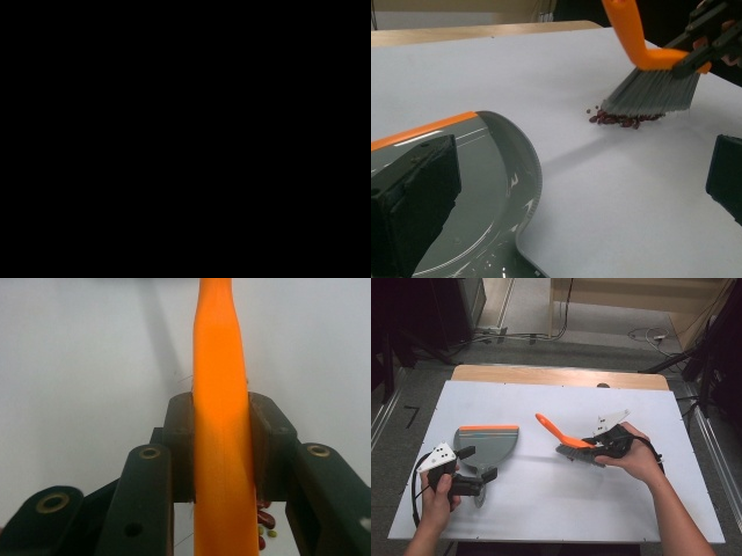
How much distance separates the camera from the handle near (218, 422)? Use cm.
8.9
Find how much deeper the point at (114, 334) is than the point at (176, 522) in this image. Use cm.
5.8
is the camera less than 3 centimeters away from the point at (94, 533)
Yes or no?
No
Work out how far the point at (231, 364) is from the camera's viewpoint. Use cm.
8.8
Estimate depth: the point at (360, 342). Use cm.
21.0
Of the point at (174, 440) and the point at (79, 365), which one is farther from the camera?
point at (79, 365)
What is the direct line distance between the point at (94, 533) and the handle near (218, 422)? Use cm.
5.0
